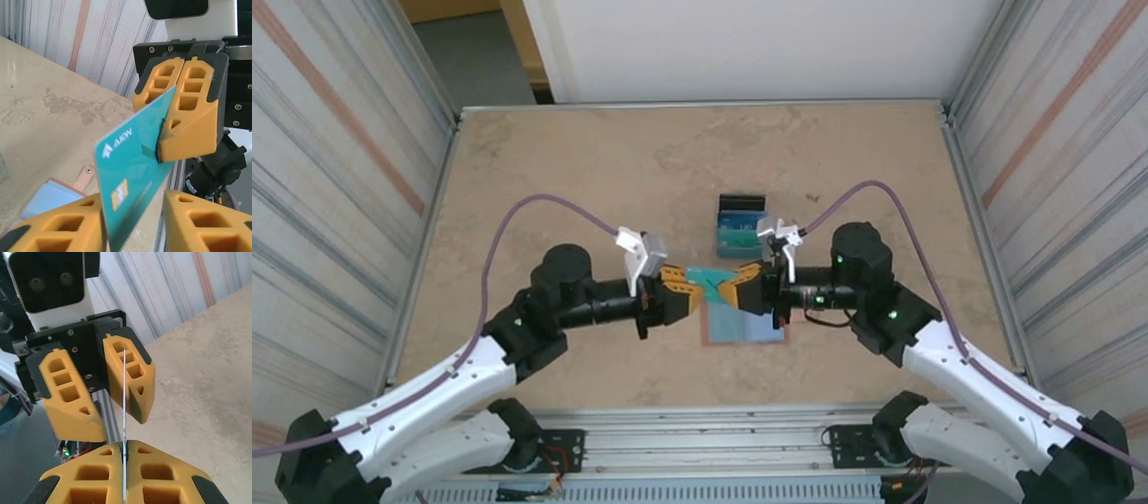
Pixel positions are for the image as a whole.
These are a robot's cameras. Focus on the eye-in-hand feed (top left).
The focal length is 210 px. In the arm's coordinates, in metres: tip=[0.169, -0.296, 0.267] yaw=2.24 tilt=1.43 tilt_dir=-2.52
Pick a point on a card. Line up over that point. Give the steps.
Card: pixel (129, 173)
Spot straight below the gripper: (134, 199)
Error right in the image ~ -0.008 m
Error up in the image ~ -0.001 m
Image right, in the arm's axes = (cos(yaw), sin(yaw)) = (cos(2.24), sin(2.24)) = (-0.620, 0.784)
Image up, in the arm's axes = (-sin(yaw), cos(yaw)) = (-0.784, -0.620)
Move = error right * image right + error up * image up = -0.008 * (-0.620, 0.784) + (-0.001) * (-0.784, -0.620) = (0.006, -0.006) m
New position = tip + move = (0.169, -0.296) + (0.006, -0.006) = (0.175, -0.302) m
Distance to move = sqrt(0.006**2 + (-0.006)**2) = 0.008 m
Lined up before the move (within 0.02 m)? 0.008 < 0.02, so yes
